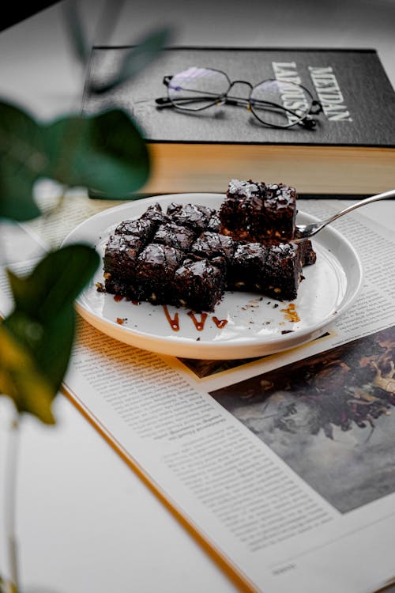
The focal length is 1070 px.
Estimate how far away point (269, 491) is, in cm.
60.0
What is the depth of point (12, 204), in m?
0.388
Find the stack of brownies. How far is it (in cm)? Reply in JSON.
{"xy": [209, 249], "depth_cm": 73.5}
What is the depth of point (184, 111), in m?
0.909
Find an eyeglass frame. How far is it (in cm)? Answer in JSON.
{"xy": [246, 103], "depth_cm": 92.3}
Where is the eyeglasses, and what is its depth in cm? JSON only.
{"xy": [258, 101], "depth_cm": 91.8}
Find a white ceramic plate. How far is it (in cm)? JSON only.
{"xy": [235, 307], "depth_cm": 72.7}
